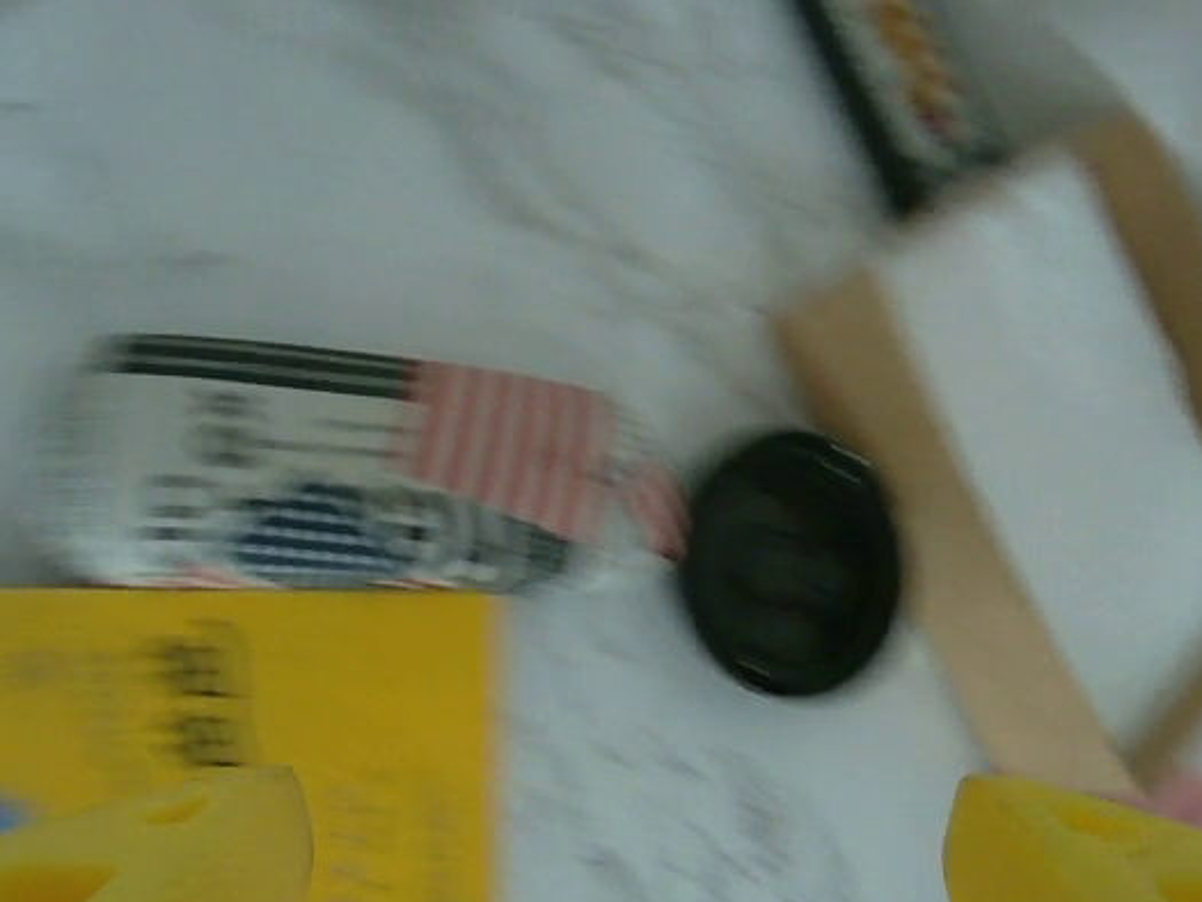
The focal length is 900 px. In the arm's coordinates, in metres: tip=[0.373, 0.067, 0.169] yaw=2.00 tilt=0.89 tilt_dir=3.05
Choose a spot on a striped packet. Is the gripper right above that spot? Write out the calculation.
Striped packet: at (337, 463)
Going straight down, the gripper lands at: (320, 771)
Gap right in the image: about -0.008 m
Gap up in the image: about 0.070 m
Image right, in the arm's axes = (cos(yaw), sin(yaw)) = (cos(2.00), sin(2.00)) = (-0.416, 0.909)
Image up, in the arm's axes = (-sin(yaw), cos(yaw)) = (-0.909, -0.416)
Move = gap right * image right + gap up * image up = -0.008 * (-0.416, 0.909) + 0.070 * (-0.909, -0.416) = (-0.060, -0.036) m
Goal = tip + move = (0.373, 0.067) + (-0.060, -0.036) = (0.313, 0.031) m
Distance to move = sqrt((-0.060)^2 + (-0.036)^2) = 0.070 m
Lined up (within 0.02 m)? 0.070 >= 0.02, so no
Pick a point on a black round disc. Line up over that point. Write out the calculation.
Black round disc: at (788, 562)
Going straight down, the gripper lands at: (320, 771)
Gap right in the image: about 0.146 m
Gap up in the image: about 0.067 m
Image right, in the arm's axes = (cos(yaw), sin(yaw)) = (cos(2.00), sin(2.00)) = (-0.416, 0.909)
Image up, in the arm's axes = (-sin(yaw), cos(yaw)) = (-0.909, -0.416)
Move = gap right * image right + gap up * image up = 0.146 * (-0.416, 0.909) + 0.067 * (-0.909, -0.416) = (-0.122, 0.105) m
Goal = tip + move = (0.373, 0.067) + (-0.122, 0.105) = (0.251, 0.172) m
Distance to move = sqrt((-0.122)^2 + 0.105^2) = 0.161 m
Lined up already (within 0.02 m)? 0.161 >= 0.02, so no
